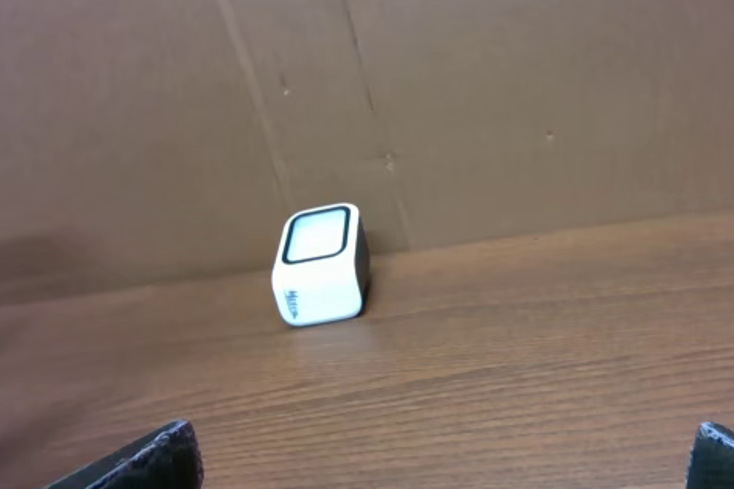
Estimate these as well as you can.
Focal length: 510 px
Project the fingertip-to-small cube vector onto the approach axis: how long is it?
(1) 39.4 cm
(2) 74.9 cm
1
Tell me which way, left or right, the TCP should go for the small cube.
(1) right
(2) left
2
